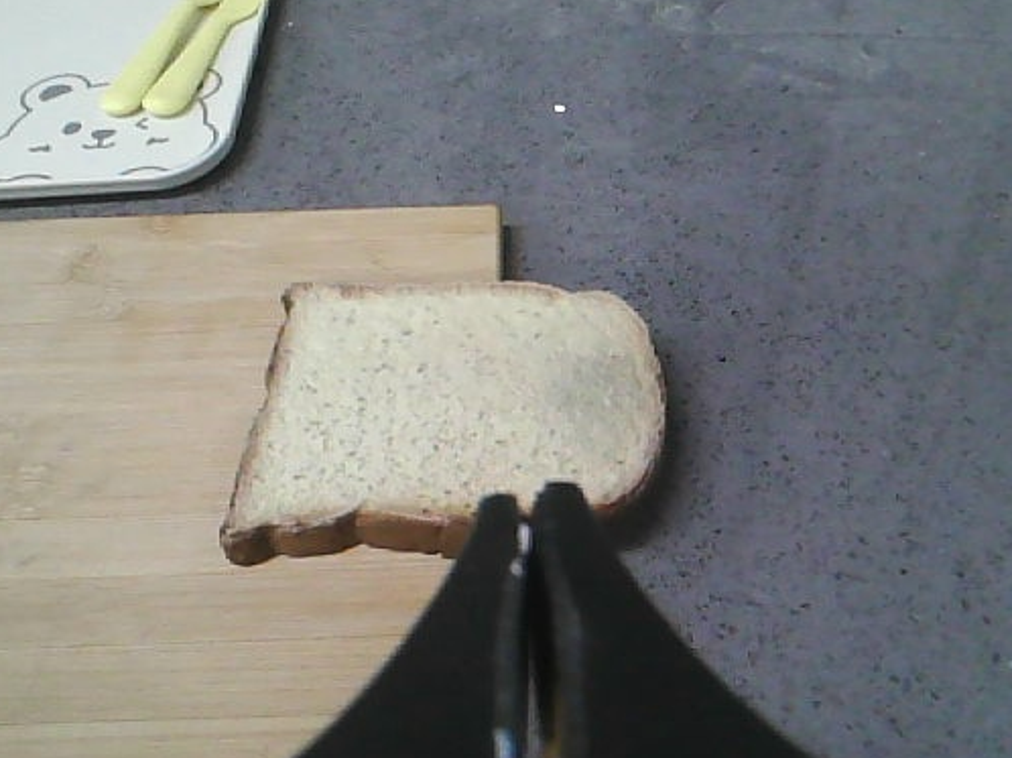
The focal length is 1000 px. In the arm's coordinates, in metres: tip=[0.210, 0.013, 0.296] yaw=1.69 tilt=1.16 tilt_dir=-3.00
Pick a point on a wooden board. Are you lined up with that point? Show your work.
Wooden board: at (74, 641)
Going straight down, the gripper lands: below the picture
Offset right in the picture: about -0.149 m
Offset up in the picture: about 0.082 m
Picture right, in the arm's axes = (cos(yaw), sin(yaw)) = (cos(1.69), sin(1.69)) = (-0.119, 0.993)
Picture up, in the arm's axes = (-sin(yaw), cos(yaw)) = (-0.993, -0.119)
Move = offset right * picture right + offset up * picture up = -0.149 * (-0.119, 0.993) + 0.082 * (-0.993, -0.119) = (-0.064, -0.158) m
New position = tip + move = (0.210, 0.013) + (-0.064, -0.158) = (0.146, -0.145) m
Distance to move = sqrt((-0.064)^2 + (-0.158)^2) = 0.170 m
Lined up (within 0.02 m)? 0.170 >= 0.02, so no
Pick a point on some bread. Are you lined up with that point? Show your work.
Bread: at (417, 397)
Going straight down, the gripper lands: below the picture
Offset right in the picture: about -0.050 m
Offset up in the picture: about 0.156 m
Picture right, in the arm's axes = (cos(yaw), sin(yaw)) = (cos(1.69), sin(1.69)) = (-0.119, 0.993)
Picture up, in the arm's axes = (-sin(yaw), cos(yaw)) = (-0.993, -0.119)
Move = offset right * picture right + offset up * picture up = -0.050 * (-0.119, 0.993) + 0.156 * (-0.993, -0.119) = (-0.149, -0.068) m
New position = tip + move = (0.210, 0.013) + (-0.149, -0.068) = (0.061, -0.055) m
Distance to move = sqrt((-0.149)^2 + (-0.068)^2) = 0.164 m
Lined up (within 0.02 m)? 0.164 >= 0.02, so no
